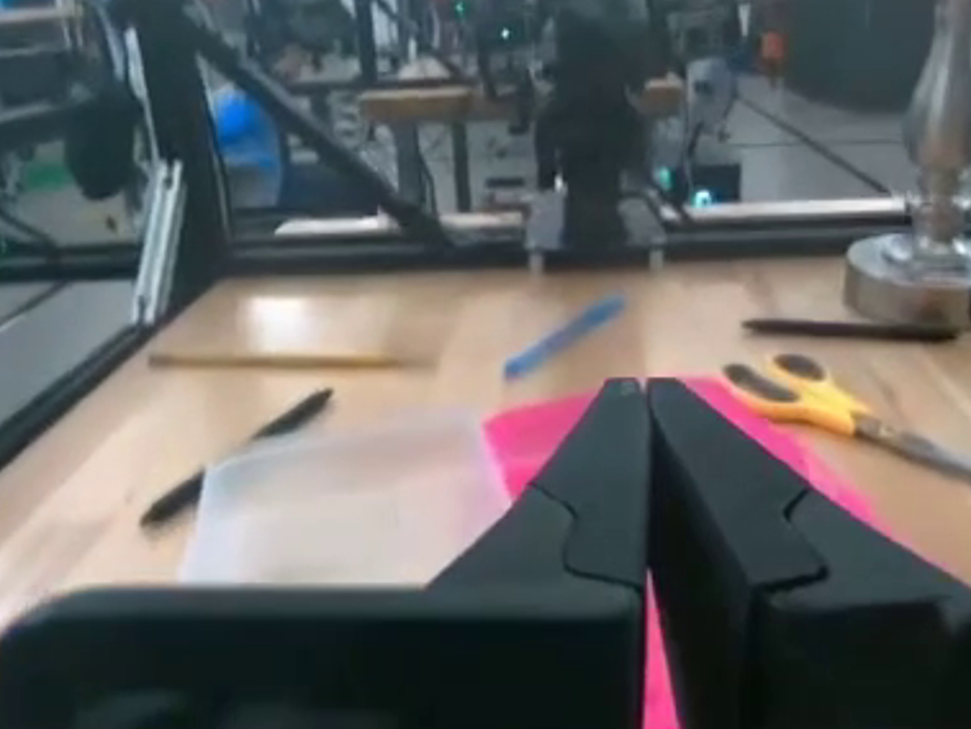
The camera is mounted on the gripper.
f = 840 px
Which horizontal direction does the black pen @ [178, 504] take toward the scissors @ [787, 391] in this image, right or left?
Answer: Right
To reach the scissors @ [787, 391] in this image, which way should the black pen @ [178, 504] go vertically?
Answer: Up
